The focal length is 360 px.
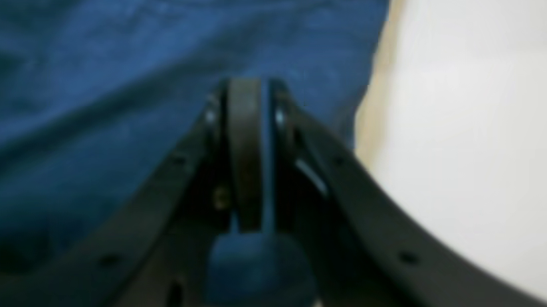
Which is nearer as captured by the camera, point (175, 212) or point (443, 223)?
point (175, 212)

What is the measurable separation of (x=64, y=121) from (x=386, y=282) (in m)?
0.145

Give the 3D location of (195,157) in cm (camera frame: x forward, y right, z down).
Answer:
(8.4, -1.8, 0.1)

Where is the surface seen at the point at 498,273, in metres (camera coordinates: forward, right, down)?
(0.181, 0.108, 0.057)

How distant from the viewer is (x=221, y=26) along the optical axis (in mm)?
170

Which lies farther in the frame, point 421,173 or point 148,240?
point 421,173

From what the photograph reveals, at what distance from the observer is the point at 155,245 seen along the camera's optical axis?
61mm

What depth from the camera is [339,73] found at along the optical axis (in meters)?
0.169

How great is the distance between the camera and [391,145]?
0.191 metres

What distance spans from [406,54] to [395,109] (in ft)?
0.108

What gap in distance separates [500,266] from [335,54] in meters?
0.130

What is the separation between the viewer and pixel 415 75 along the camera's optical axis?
0.198 m

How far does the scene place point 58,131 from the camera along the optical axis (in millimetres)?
150

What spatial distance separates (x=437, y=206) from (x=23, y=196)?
186 mm

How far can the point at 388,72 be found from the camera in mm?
198

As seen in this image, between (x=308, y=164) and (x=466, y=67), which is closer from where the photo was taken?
(x=308, y=164)

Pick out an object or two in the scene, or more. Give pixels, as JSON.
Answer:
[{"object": "T-shirt", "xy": [154, 67]}]

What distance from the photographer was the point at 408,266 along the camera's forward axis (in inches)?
2.18
